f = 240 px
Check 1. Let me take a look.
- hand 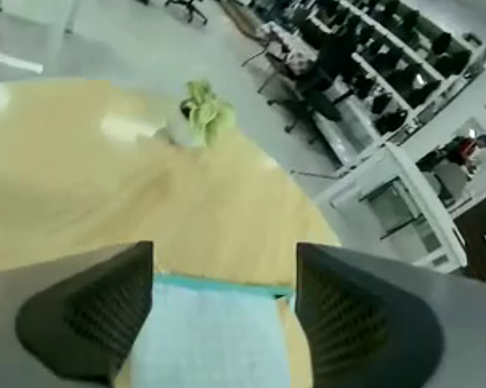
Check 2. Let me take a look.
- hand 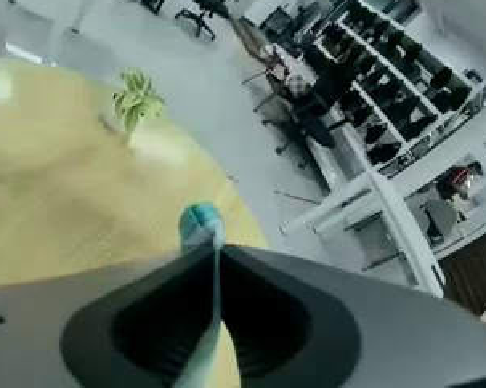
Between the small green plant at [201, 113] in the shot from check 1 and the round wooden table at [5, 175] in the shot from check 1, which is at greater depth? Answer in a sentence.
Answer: The small green plant is deeper.
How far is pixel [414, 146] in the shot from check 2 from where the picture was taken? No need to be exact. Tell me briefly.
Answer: About 2.2 metres from the camera.
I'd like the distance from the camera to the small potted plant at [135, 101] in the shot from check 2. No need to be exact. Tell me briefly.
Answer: 0.3 metres.
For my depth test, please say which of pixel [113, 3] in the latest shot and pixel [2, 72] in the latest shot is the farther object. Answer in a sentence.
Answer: That's pixel [113, 3] in the latest shot.
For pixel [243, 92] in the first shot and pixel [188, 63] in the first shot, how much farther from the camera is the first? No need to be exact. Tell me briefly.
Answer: About 0.4 metres further away.
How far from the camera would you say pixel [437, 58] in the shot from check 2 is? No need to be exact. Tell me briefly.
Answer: Estimated at 1.9 metres.
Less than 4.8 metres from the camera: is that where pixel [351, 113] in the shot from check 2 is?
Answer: yes
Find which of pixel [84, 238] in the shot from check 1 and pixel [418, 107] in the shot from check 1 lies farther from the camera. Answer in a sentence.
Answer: The more distant is pixel [418, 107] in the shot from check 1.
